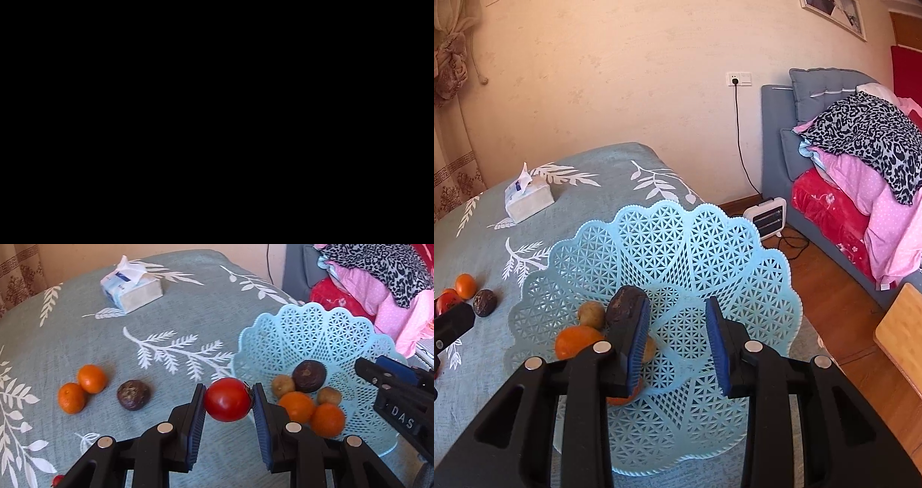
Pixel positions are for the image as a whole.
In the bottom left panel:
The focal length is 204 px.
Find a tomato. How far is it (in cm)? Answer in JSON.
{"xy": [227, 398], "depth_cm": 10.6}
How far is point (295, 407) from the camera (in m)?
0.17
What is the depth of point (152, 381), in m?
0.24
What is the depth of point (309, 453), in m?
0.06
